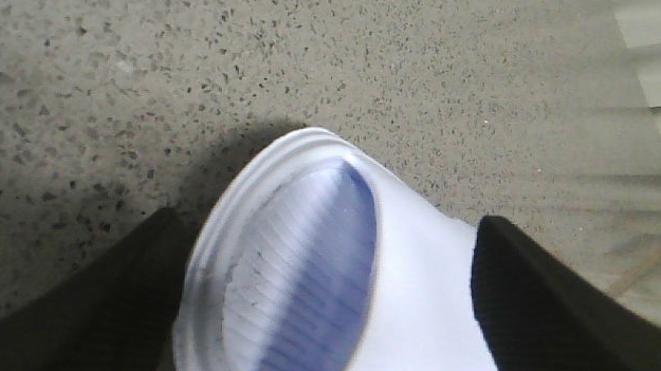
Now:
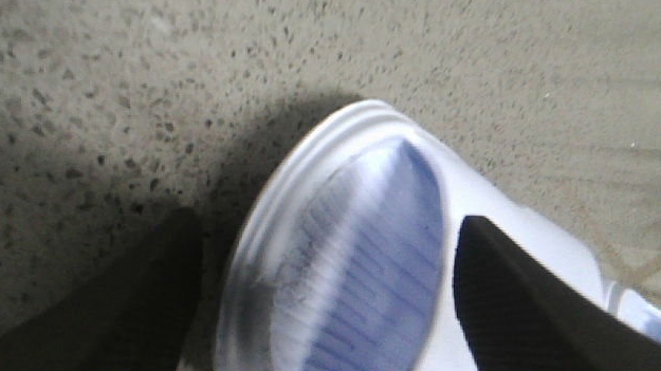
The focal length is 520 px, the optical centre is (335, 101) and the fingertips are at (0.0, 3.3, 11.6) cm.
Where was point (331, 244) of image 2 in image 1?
[279, 255]
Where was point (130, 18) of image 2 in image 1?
[97, 61]
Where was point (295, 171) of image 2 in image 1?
[243, 189]
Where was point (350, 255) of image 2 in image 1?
[298, 265]
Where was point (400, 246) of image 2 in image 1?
[345, 258]
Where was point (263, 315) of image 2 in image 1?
[216, 310]
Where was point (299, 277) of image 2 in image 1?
[250, 283]
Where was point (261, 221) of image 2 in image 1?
[213, 230]
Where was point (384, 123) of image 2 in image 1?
[324, 146]
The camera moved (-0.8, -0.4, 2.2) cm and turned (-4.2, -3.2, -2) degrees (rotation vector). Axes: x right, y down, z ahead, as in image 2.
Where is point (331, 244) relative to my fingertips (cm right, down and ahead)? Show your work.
In image 1: (279, 255)
Lens distortion: small
Without the rotation = (279, 255) rotated by (4.2, 3.2, 2) degrees = (304, 212)
Disparity in y = 212 − 244 = -32 px
Pixels from centre = 212 − 101 = 111 px
Depth = (focal length × move down − pixels from centre × move ahead) / disparity = (520 × (-0.4) − 111 × 2.2) / (-32) = (-208 − 244.2) / (-32) = -452.2 / (-32) = 14.1 cm
Right of the camera = (x − centre x) × depth / focal length = (331 − 335) × 14.1 / 520 = -0.1 cm
Down from the camera = (y − centre y) × depth / focal length = (244 − 101) × 14.1 / 520 = 3.9 cm
Offset = (right, down, depth) − fingertips = (-0.1, 3.9, 14.1) − (0.0, 3.3, 11.6) = (-0.1, 0.6, 2.5) cm
Is that point where the fingertips would close? no
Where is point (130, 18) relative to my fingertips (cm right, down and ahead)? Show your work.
In image 1: (97, 61)
Lens distortion: small
Without the rotation = (97, 61) rotated by (4.2, 3.2, 2) degrees = (132, 16)
Disparity in x = 132 − 130 = 2 px, too small to triangulate
Depth by eye ≈ 12.0 cm
Right of the camera = (x − centre x) × depth / focal length = (130 − 335) × 12.0 / 520 = -4.7 cm
Down from the camera = (y − centre y) × depth / focal length = (18 − 101) × 12.0 / 520 = -1.9 cm
Offset = (right, down, depth) − fingertips = (-4.7, -1.9, 12.0) − (0.0, 3.3, 11.6) = (-4.7, -5.2, 0.4) cm
Is that point where the fingertips would close? no
